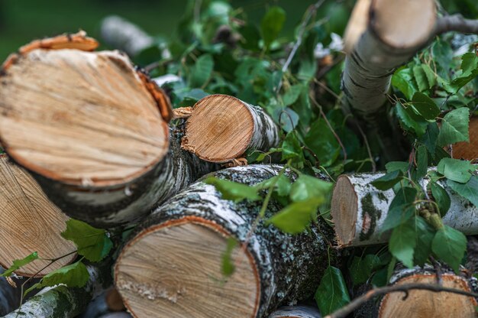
Do you think the spot at pixel [393, 19] or the birch log at pixel [227, 129] is closer to the camera?
The spot at pixel [393, 19].
What depth would a depth sensor at the camera report for the spot at pixel [163, 131] in mm?
About 1056 millimetres.
I need to know which of the spot at pixel [408, 21] and the spot at pixel [85, 235] is farther from the camera.
The spot at pixel [85, 235].
how far away is the birch log at pixel [227, 129] from the spot at pixel [393, 19]
I need it in mm.
About 353 millimetres.
